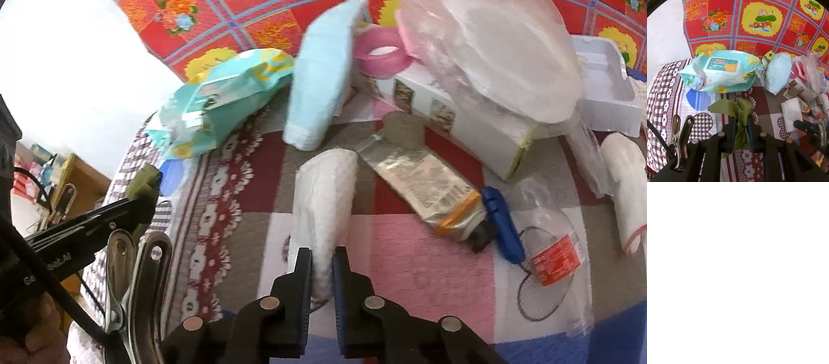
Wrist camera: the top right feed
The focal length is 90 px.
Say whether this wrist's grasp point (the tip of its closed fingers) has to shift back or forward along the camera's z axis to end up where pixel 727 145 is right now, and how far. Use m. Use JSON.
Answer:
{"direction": "back", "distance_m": 0.063}

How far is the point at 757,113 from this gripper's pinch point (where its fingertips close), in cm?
7.7

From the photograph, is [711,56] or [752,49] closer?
[711,56]

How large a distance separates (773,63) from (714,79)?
0.530 feet

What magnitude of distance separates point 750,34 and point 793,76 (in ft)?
0.60

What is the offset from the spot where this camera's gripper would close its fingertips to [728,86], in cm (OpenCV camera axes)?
(-2.5, -5.2, 5.5)

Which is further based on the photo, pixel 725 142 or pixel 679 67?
pixel 679 67

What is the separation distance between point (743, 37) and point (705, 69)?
5.85 inches

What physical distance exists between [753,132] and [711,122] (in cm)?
12.1

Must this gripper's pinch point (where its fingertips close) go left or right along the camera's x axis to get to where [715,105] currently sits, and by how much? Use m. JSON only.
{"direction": "left", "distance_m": 0.040}

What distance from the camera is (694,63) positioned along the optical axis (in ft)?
0.64

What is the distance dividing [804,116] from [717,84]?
259 millimetres

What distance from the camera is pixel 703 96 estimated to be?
20.2 cm

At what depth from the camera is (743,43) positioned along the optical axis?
0.25 m

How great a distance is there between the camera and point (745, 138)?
0.10 meters

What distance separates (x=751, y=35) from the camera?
0.22 m

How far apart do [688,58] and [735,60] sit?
0.19 m

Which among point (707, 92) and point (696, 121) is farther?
point (707, 92)

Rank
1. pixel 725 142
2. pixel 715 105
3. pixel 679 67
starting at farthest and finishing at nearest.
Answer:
1. pixel 679 67
2. pixel 715 105
3. pixel 725 142

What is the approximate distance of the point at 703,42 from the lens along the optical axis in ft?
0.73

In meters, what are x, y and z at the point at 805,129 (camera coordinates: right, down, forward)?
(0.135, 0.075, 0.120)

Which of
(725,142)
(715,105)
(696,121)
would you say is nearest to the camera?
(725,142)

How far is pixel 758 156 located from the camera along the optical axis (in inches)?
5.47

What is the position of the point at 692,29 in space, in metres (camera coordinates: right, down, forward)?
(-0.133, -0.178, 0.174)

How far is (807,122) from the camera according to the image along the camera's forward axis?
0.457ft

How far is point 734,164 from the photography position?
0.13 m

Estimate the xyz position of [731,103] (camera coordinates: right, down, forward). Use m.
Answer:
(-0.009, 0.018, 0.124)
